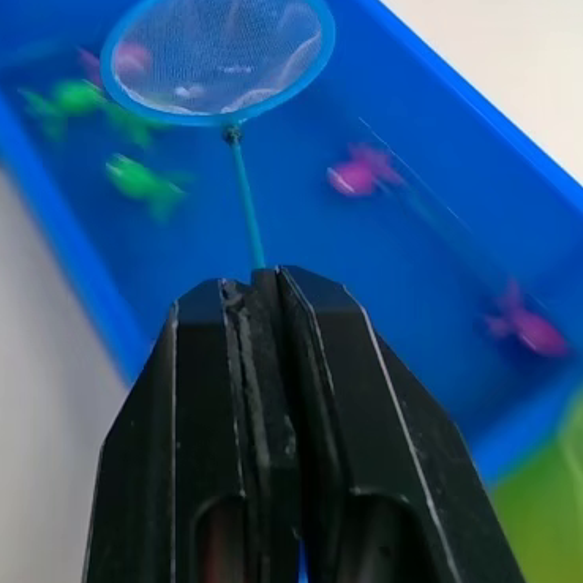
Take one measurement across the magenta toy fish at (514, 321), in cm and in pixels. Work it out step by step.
Actual span: about 3.2 cm
Edges: (497, 302), (546, 356)
Span in the image = sqrt((546 - 497)^2 + (356 - 302)^2) = 73 px
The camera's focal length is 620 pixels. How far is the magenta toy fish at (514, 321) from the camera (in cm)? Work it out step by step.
Depth = focal length * actual span / span in the image = 620 * 3.2 / 73 = 27.2 cm
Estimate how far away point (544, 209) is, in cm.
26.7
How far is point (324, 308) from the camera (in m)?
0.07
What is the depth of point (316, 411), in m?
0.06
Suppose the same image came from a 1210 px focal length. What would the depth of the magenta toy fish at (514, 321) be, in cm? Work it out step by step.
Depth = focal length * actual span / span in the image = 1210 * 3.2 / 73 = 53.0 cm
